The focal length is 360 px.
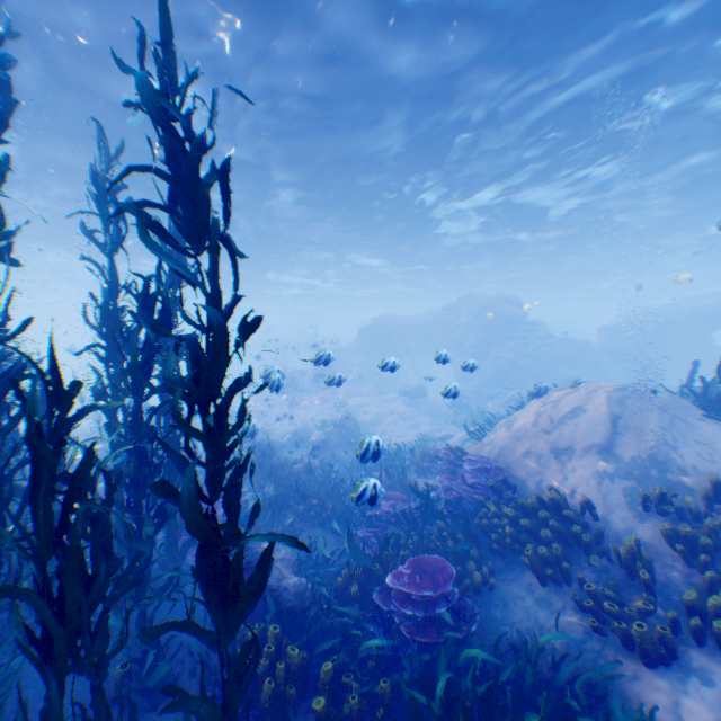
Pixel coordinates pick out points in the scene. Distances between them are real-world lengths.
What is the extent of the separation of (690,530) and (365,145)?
566 inches

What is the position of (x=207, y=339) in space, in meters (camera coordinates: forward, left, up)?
(3.21, 1.36, 0.19)

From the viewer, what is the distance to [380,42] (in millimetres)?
9336

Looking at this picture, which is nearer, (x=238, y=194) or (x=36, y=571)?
(x=36, y=571)

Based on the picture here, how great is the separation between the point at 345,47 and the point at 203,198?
9.43m

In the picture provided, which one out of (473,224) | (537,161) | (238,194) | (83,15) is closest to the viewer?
(83,15)

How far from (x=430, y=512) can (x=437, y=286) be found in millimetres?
34153

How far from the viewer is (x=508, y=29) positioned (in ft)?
29.9

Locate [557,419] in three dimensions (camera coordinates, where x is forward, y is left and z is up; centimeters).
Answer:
(857, -467, -141)

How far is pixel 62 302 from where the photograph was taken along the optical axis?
41.3 m

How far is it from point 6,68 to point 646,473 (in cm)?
1099

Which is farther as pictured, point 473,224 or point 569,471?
point 473,224

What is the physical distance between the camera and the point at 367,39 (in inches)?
364

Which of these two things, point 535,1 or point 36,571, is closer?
point 36,571

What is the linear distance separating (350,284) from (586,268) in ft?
74.2

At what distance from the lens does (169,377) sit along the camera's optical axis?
2904mm

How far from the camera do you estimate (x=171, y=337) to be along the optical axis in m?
2.91

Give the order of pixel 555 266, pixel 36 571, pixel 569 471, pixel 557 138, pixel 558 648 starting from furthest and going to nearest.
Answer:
1. pixel 555 266
2. pixel 557 138
3. pixel 569 471
4. pixel 558 648
5. pixel 36 571

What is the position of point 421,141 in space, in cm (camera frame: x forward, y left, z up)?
(1359, -231, 826)

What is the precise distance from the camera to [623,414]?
7902mm

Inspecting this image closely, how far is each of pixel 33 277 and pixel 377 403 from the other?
3124 cm

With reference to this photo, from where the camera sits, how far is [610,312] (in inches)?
2741

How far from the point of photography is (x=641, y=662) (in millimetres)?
4609
